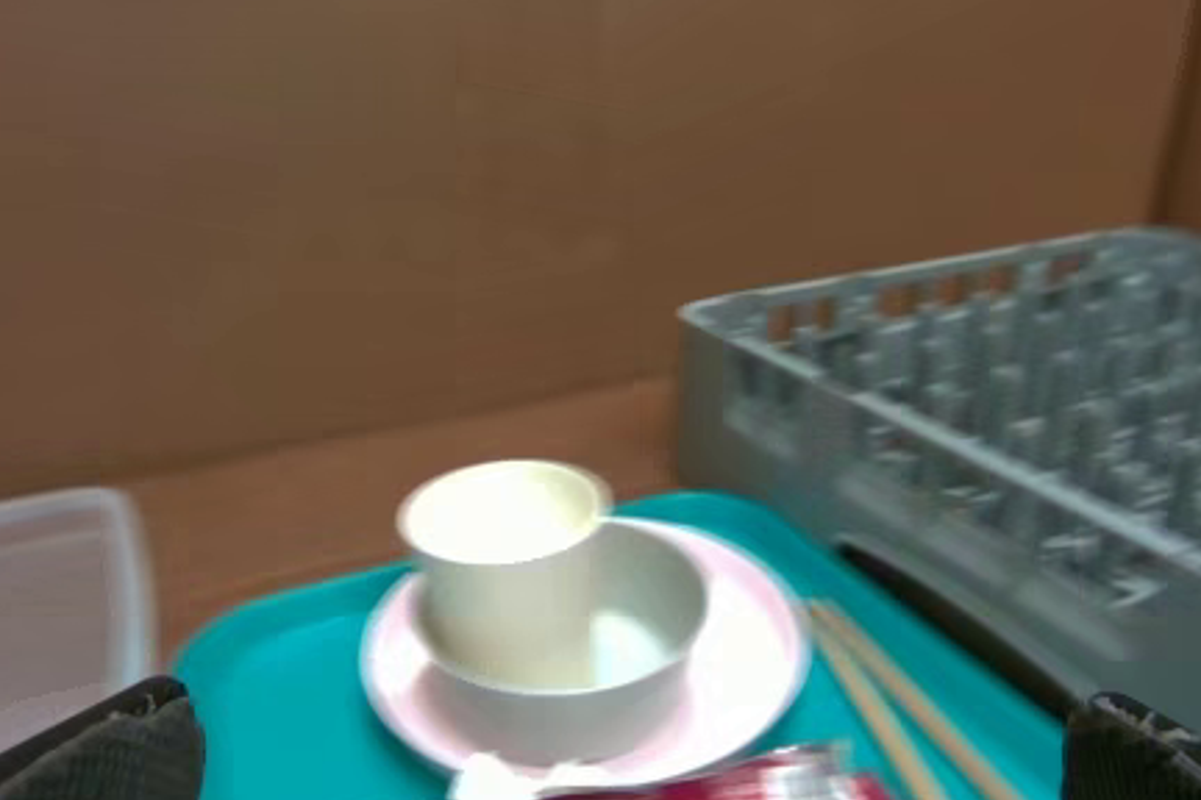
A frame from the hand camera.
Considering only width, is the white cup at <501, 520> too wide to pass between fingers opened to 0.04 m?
Yes
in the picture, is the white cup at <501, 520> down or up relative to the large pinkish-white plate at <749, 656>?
Up
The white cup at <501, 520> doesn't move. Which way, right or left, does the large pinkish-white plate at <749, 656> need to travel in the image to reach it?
Left
